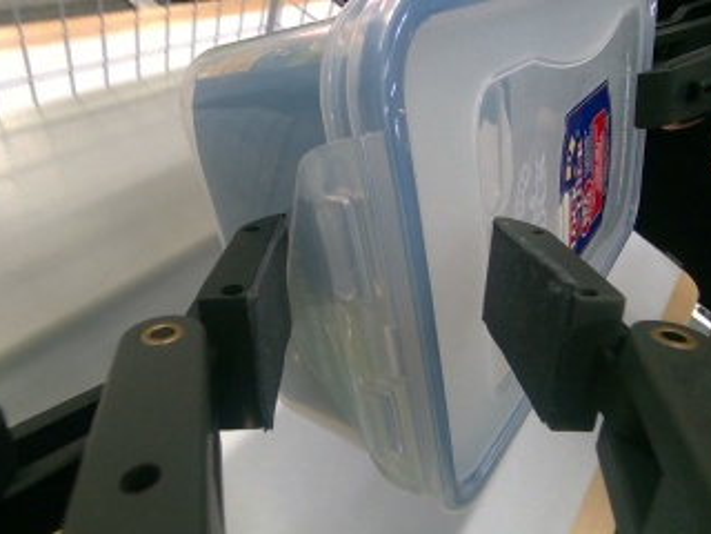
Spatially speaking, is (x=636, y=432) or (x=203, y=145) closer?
(x=636, y=432)

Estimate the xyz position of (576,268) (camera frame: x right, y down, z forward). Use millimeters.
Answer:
(40, 0, 86)

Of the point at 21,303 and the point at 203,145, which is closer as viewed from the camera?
the point at 203,145

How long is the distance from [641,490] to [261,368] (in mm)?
59

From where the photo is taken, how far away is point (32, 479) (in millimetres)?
61

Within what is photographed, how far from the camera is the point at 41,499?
62 mm

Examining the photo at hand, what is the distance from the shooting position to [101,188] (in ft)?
0.96

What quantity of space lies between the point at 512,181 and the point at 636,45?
119 millimetres

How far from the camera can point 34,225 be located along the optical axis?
26.3 centimetres

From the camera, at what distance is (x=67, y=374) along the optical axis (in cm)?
23.7

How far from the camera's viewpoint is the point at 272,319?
89 mm

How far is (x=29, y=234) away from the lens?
25.9cm

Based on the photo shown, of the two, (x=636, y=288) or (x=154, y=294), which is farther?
(x=636, y=288)

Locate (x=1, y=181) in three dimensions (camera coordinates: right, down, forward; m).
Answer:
(-0.202, -0.049, 0.274)

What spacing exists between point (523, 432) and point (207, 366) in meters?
0.28

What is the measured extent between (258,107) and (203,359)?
69 mm

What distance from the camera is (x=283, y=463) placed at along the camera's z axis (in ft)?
0.80
